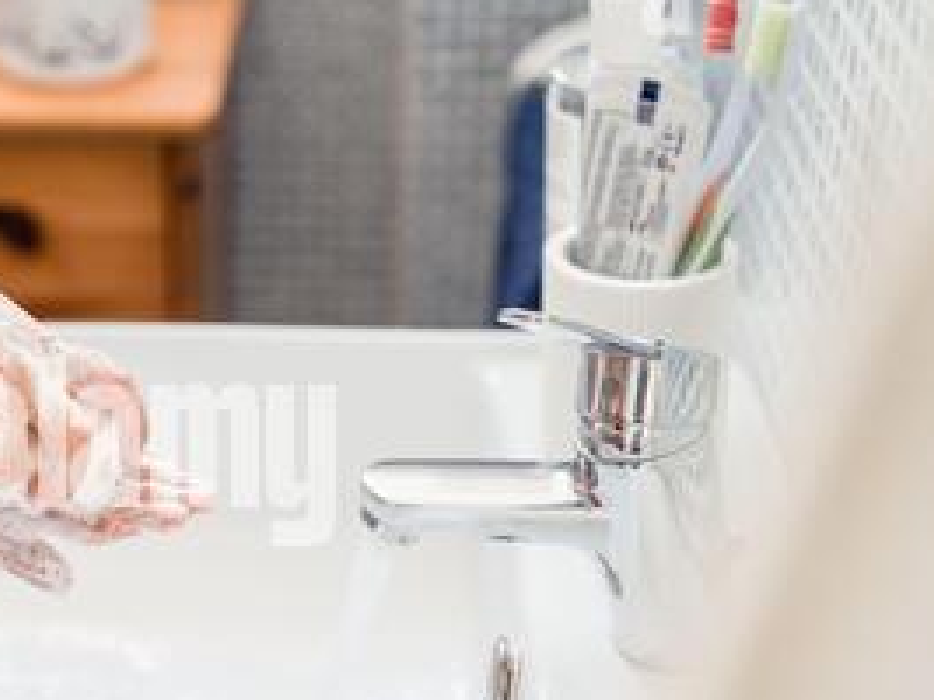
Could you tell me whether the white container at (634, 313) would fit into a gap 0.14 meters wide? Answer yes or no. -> yes
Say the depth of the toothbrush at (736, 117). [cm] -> 112.2 centimeters
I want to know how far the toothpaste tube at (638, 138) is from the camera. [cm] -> 113.3 centimeters
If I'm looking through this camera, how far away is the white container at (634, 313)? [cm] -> 113.4 centimeters
